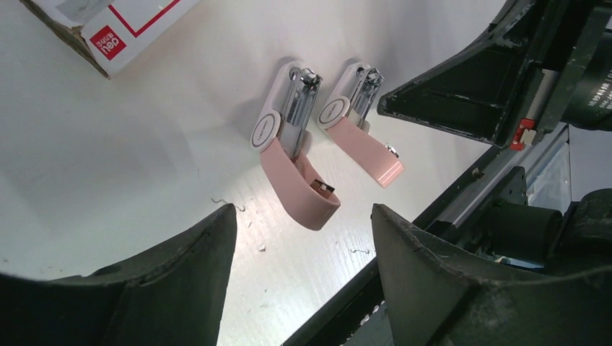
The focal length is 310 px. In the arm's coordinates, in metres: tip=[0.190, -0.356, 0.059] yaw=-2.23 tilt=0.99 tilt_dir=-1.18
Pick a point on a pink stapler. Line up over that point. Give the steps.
Pink stapler: pixel (281, 138)
Where the gripper would land: (304, 211)
Gap right in the picture ≈ 0.006 m (measured in the arm's xy plane; from this camera angle, the point appears left of the landing spot)
Gap up in the picture ≈ 0.036 m
Picture right, in the arm's axes = (cos(yaw), sin(yaw)) = (cos(-2.23), sin(-2.23)) = (-0.612, -0.790)
Picture up, in the arm's axes = (-sin(yaw), cos(yaw)) = (0.790, -0.612)
Move = gap right × picture right + gap up × picture up = 0.006 × (-0.612, -0.790) + 0.036 × (0.790, -0.612) = (0.025, -0.027) m
Target = tip + move = (0.190, -0.356) + (0.025, -0.027) = (0.215, -0.383) m
Distance to move = √(0.025² + (-0.027)²) = 0.037 m
Lined up before the move (within 0.02 m)? 0.037 ≥ 0.02, so no
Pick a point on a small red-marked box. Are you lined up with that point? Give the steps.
Small red-marked box: pixel (107, 28)
Where the gripper would land: (304, 211)
Gap right in the picture ≈ -0.074 m
Gap up in the picture ≈ 0.079 m
Picture right, in the arm's axes = (cos(yaw), sin(yaw)) = (cos(-2.23), sin(-2.23)) = (-0.612, -0.790)
Picture up, in the arm's axes = (-sin(yaw), cos(yaw)) = (0.790, -0.612)
Move = gap right × picture right + gap up × picture up = -0.074 × (-0.612, -0.790) + 0.079 × (0.790, -0.612) = (0.108, 0.010) m
Target = tip + move = (0.190, -0.356) + (0.108, 0.010) = (0.298, -0.346) m
Distance to move = √(0.108² + 0.010²) = 0.108 m
Lined up (within 0.02 m)? 0.108 ≥ 0.02, so no
